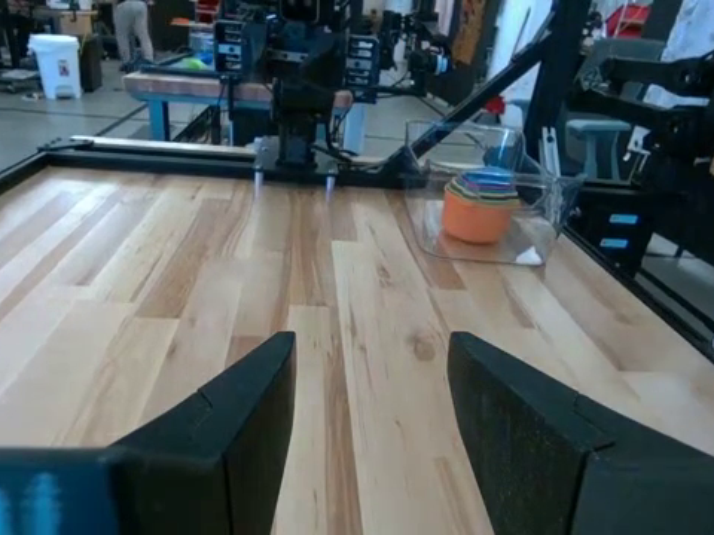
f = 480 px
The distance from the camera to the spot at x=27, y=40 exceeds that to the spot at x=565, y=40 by 340.2 centimetres.
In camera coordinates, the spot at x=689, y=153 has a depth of 77.7 centimetres.
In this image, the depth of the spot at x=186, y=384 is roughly 32.5 centimetres.
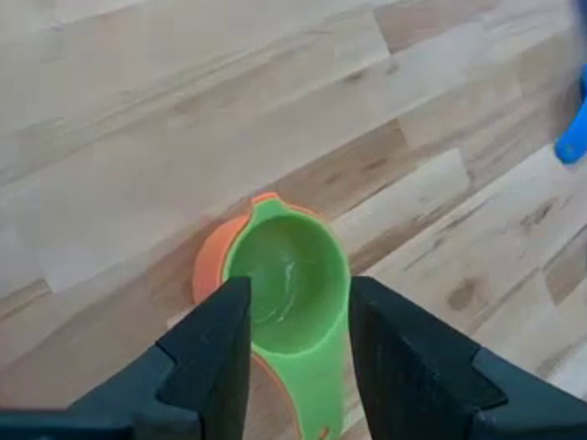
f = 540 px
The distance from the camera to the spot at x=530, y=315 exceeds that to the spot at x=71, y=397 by 20.4 centimetres.
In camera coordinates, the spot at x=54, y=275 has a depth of 28.7 centimetres.
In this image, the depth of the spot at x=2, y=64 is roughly 27.9 centimetres.
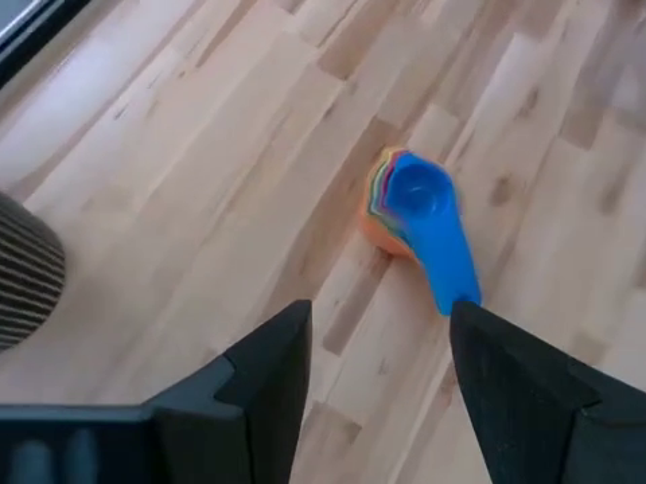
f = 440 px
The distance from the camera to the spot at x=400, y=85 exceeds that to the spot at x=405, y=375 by 9.1 centimetres.
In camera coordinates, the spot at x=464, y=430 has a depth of 36.5 centimetres.
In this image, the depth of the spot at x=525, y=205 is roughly 43.4 centimetres.
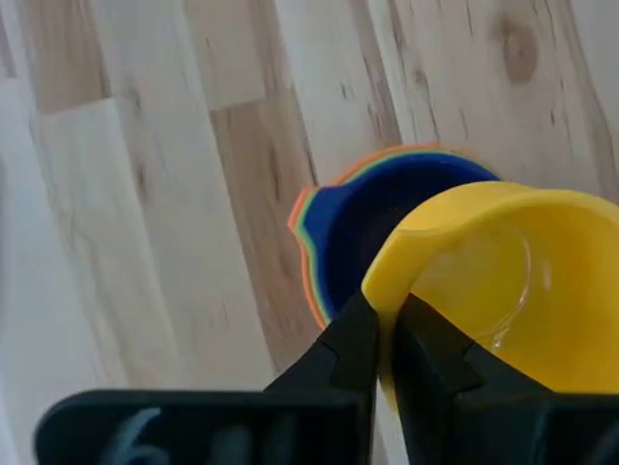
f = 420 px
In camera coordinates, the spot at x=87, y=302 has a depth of 21.7 centimetres.
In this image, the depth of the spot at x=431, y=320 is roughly 8.3 centimetres.
